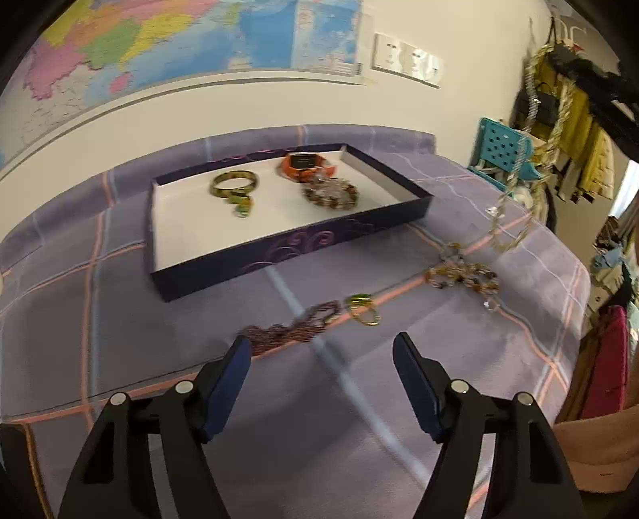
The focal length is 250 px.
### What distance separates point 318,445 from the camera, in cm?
10.5

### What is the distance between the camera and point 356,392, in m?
0.131

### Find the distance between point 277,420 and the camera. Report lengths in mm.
114

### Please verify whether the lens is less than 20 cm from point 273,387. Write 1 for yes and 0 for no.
1

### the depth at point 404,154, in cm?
46.6

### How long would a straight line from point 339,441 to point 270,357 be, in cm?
6.7

